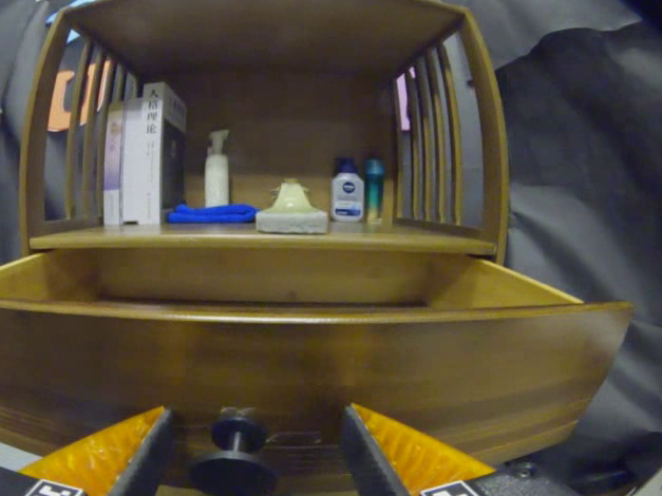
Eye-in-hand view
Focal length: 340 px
From where this photo was taken, how far away is point 44,108?
(A) 0.264 meters
(B) 0.374 meters
Answer: A
The folded blue cloth seen at 211,212: less than 1 meter from camera?
(A) No
(B) Yes
Answer: B
The wooden cabinet seen at 264,33 closer than 0.2 meters to the lens?
(A) Yes
(B) No
Answer: B
Depth of the drawer seen at 253,360 from the viewer?
(A) 0.076 meters
(B) 0.130 meters
(C) 0.224 meters
(D) 0.385 meters
Answer: B
Could you estimate how much farther the slim teal bottle seen at 375,188 is from the camera than point 512,360?
(A) 0.507 meters
(B) 0.265 meters
Answer: A
